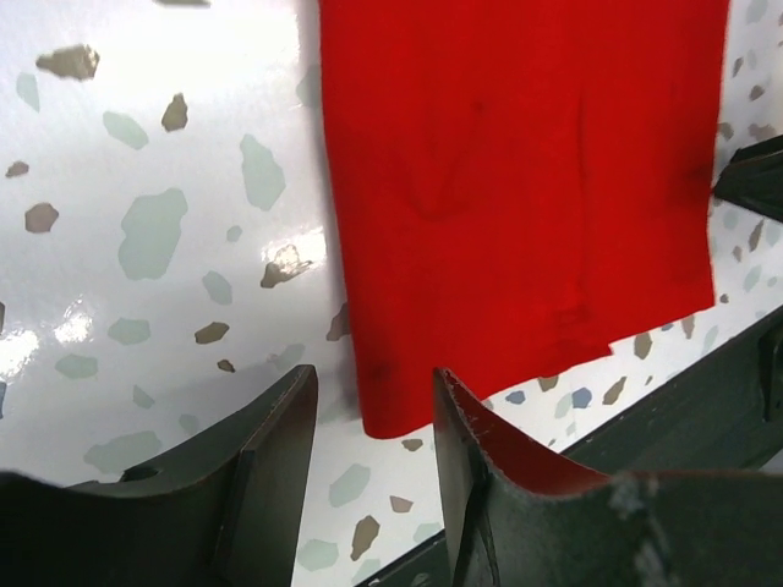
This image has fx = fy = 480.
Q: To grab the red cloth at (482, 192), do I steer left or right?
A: right
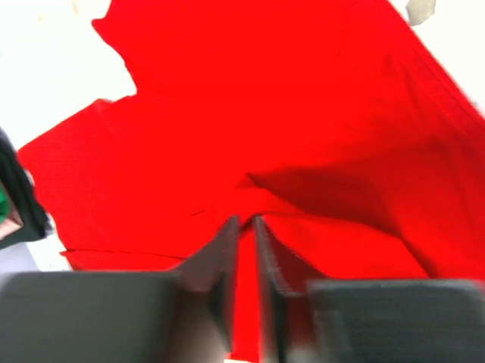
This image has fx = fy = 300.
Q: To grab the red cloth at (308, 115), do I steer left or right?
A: right
